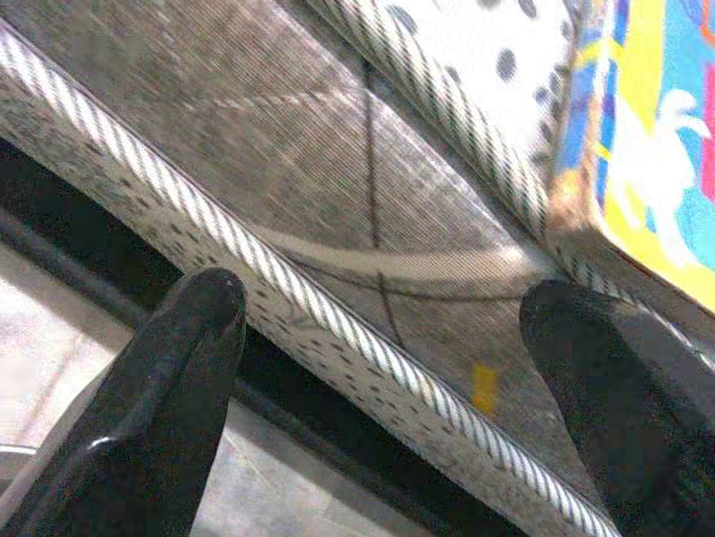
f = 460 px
How far is the surface at 301,219 from me, looking through this camera (centimeters)? No need to be exact. Answer in a sentence.
=> The depth is 12 cm.
What's the distance between the surface at 168,463 and the surface at 349,256 (centimeters)? No need to be exact. Tell me briefly.
=> Approximately 7 cm.
In this image, is the surface at 650,396 over 10 cm away from the camera? (Y/N)
=> N
For this image, determine the depth of the surface at 221,309. Measure in centimeters. No need to be exact. Tell me briefly.
=> Close to 8 cm.
